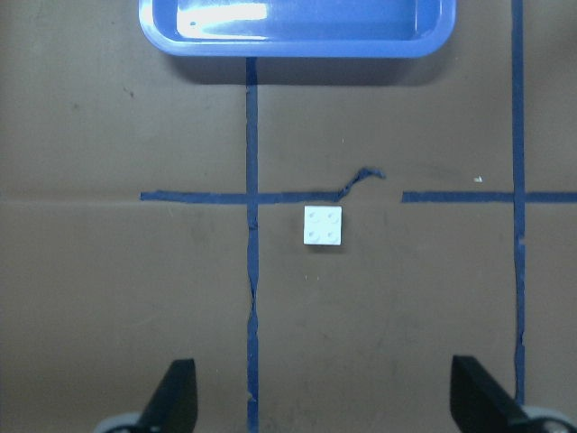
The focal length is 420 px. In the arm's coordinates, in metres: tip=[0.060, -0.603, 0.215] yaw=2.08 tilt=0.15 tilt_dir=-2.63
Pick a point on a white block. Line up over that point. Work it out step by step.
White block: at (323, 220)
Where the gripper would land: (305, 291)
Error right in the image ≈ 0.016 m
Error up in the image ≈ 0.062 m
Image right, in the arm's axes = (cos(yaw), sin(yaw)) = (cos(2.08), sin(2.08)) = (-0.487, 0.873)
Image up, in the arm's axes = (-sin(yaw), cos(yaw)) = (-0.873, -0.487)
Move = error right · image right + error up · image up = 0.016 · (-0.487, 0.873) + 0.062 · (-0.873, -0.487) = (-0.062, -0.016) m
Target = tip + move = (0.060, -0.603) + (-0.062, -0.016) = (-0.002, -0.619) m
Distance to move = √((-0.062)² + (-0.016)²) = 0.064 m
Lined up to begin with (within 0.02 m)? 0.064 ≥ 0.02, so no
